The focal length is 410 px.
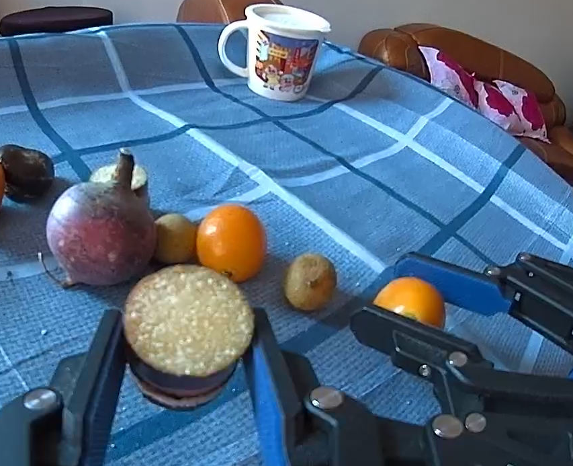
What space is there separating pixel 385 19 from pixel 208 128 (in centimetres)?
264.2

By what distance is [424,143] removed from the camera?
41.3cm

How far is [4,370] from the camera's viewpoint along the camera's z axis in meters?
0.13

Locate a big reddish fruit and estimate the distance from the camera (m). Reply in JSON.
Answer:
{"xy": [102, 235], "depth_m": 0.158}

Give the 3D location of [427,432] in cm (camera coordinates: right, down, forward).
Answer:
(3.1, 4.0, 7.4)

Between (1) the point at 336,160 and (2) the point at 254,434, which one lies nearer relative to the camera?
(2) the point at 254,434

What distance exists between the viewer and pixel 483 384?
0.389 ft

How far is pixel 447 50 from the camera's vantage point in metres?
2.41

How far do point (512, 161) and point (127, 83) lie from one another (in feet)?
1.35

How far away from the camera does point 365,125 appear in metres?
0.44

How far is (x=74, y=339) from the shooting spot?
0.496ft

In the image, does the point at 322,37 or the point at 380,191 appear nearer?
the point at 380,191

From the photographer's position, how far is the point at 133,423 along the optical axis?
0.13 meters

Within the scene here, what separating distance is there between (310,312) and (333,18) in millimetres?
2629

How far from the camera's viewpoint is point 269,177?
295 mm

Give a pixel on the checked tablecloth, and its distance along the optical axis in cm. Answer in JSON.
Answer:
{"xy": [330, 174], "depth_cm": 33.5}

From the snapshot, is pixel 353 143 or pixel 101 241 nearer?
pixel 101 241

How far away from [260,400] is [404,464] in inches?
1.45

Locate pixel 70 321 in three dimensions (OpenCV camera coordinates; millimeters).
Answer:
(-92, 40, 158)
